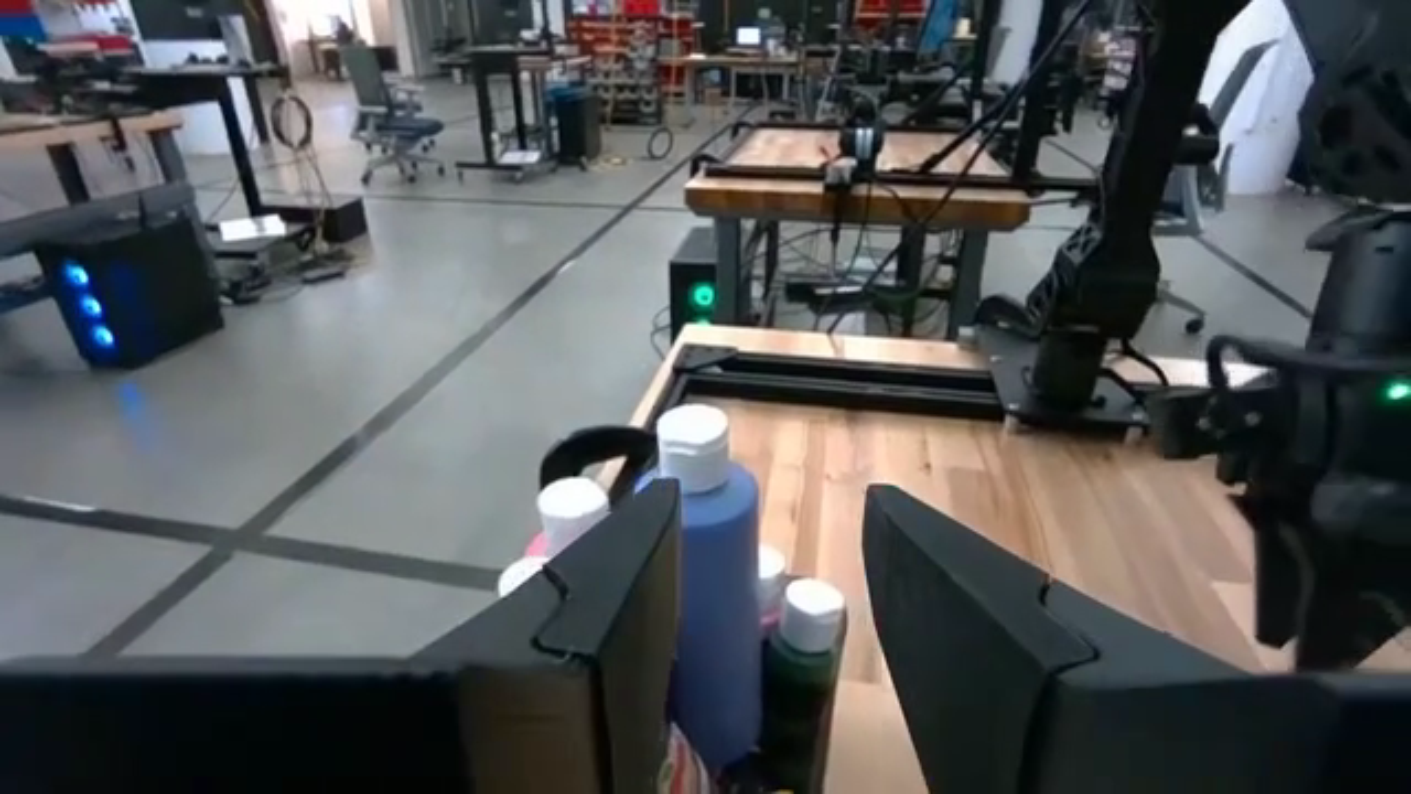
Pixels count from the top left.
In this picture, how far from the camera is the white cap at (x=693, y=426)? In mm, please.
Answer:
275 millimeters.
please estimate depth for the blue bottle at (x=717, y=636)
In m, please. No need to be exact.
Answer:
0.29 meters.
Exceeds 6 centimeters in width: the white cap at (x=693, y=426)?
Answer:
No.
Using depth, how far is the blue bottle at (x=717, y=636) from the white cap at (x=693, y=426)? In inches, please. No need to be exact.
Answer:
4 inches.
